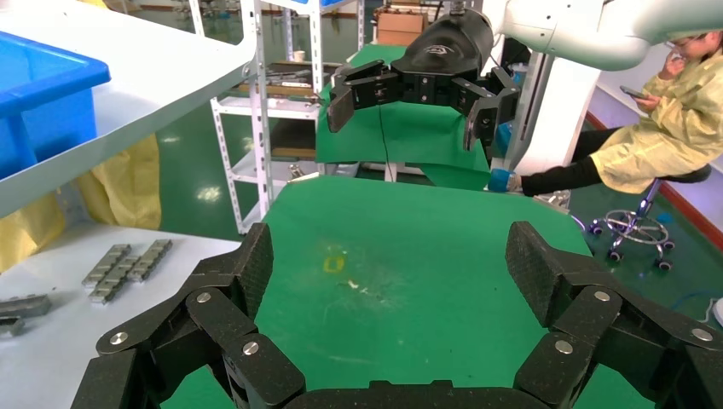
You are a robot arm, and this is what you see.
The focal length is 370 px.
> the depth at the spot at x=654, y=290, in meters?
1.685 m
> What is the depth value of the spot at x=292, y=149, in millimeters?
1775 mm
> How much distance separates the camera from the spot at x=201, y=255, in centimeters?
73.7 cm
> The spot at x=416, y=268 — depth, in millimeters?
587 mm
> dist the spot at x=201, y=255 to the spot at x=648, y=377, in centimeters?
75.3 cm
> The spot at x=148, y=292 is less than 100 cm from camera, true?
Yes
